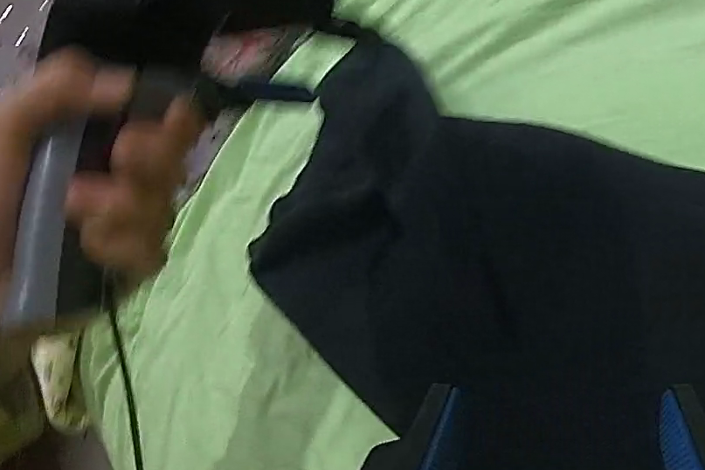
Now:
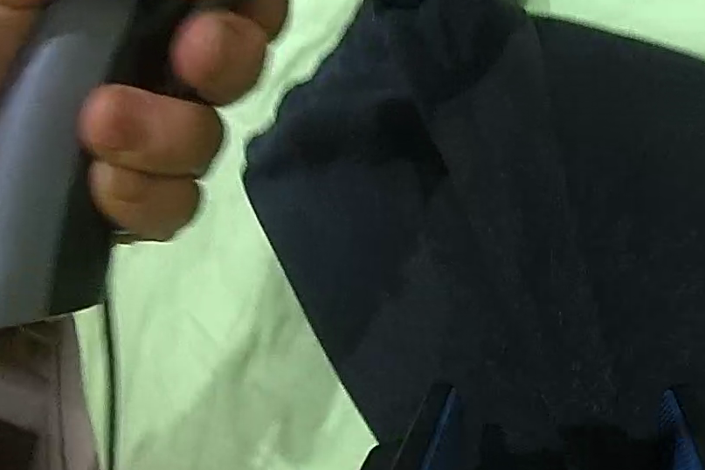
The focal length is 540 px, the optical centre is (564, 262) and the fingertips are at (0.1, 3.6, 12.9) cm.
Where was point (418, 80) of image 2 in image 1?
[368, 180]
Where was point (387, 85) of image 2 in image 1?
[351, 185]
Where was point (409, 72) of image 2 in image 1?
[364, 173]
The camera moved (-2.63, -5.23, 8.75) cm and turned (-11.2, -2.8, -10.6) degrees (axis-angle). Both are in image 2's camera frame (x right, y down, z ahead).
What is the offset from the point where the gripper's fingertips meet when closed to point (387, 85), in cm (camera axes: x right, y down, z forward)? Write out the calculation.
Match in image 1: (351, 185)
Lens distortion: too large to triangulate
Estimated depth ≈ 22.8 cm
Right of the camera ≈ -8.1 cm
Down from the camera ≈ -8.1 cm
From the fingertips = (right, down, depth) - fingertips = (-8.1, -8.1, 22.8) - (0.1, 3.6, 12.9) = (-8.2, -11.7, 9.9) cm
Would closing now pinch that exact spot? no
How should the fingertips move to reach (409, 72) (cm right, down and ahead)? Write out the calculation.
Match in image 1: (364, 173)
Lens distortion: too large to triangulate
Estimated depth ≈ 21.9 cm
Right of the camera ≈ -6.8 cm
Down from the camera ≈ -8.3 cm
From the fingertips = (right, down, depth) - fingertips = (-6.8, -8.3, 21.9) - (0.1, 3.6, 12.9) = (-6.9, -11.9, 9.0) cm
Would closing now pinch that exact spot? no
